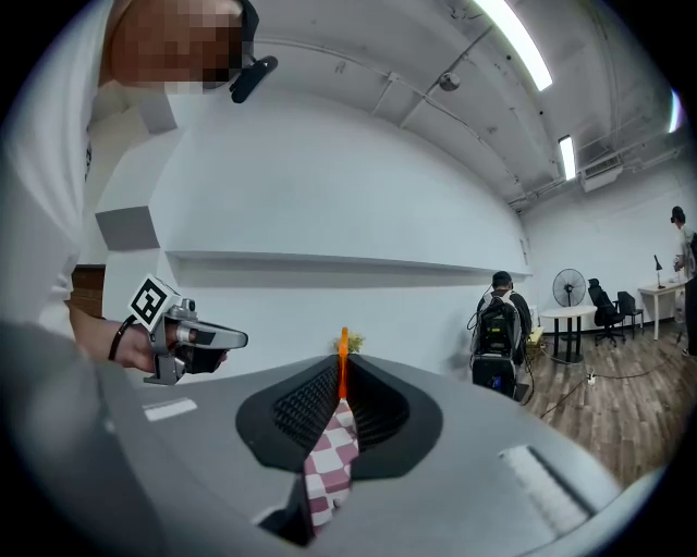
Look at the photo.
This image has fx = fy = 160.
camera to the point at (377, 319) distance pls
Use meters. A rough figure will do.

1.04

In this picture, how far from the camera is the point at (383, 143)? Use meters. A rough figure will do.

1.21

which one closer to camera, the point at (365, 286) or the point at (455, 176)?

point at (365, 286)

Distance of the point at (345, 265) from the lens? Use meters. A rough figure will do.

1.03

